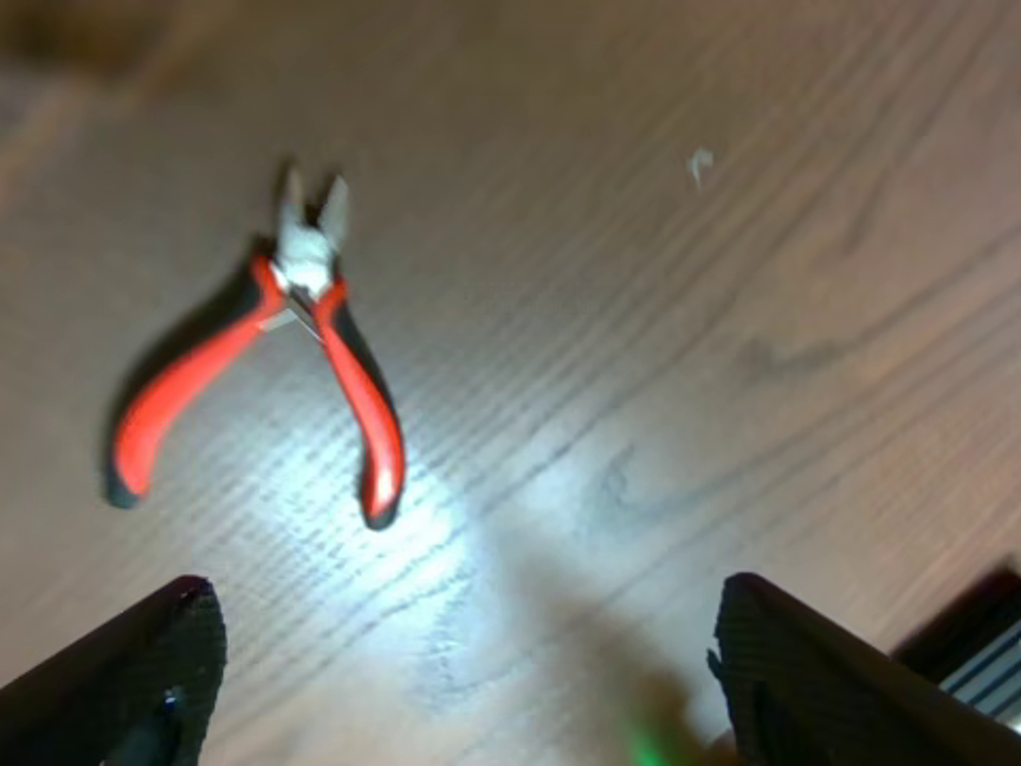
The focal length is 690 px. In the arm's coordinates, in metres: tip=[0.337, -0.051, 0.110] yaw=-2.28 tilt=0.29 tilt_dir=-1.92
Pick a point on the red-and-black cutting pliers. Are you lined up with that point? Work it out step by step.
Red-and-black cutting pliers: at (296, 275)
Where the gripper would land: (352, 372)
Gap right in the picture ≈ -0.014 m
Gap up in the picture ≈ 0.029 m
Picture right, in the arm's axes = (cos(yaw), sin(yaw)) = (cos(-2.28), sin(-2.28)) = (-0.651, -0.759)
Picture up, in the arm's axes = (-sin(yaw), cos(yaw)) = (0.759, -0.651)
Move = gap right * picture right + gap up * picture up = -0.014 * (-0.651, -0.759) + 0.029 * (0.759, -0.651) = (0.031, -0.008) m
Goal = tip + move = (0.337, -0.051) + (0.031, -0.008) = (0.368, -0.059) m
Distance to move = sqrt(0.031^2 + (-0.008)^2) = 0.032 m
Lined up (within 0.02 m)? 0.032 >= 0.02, so no
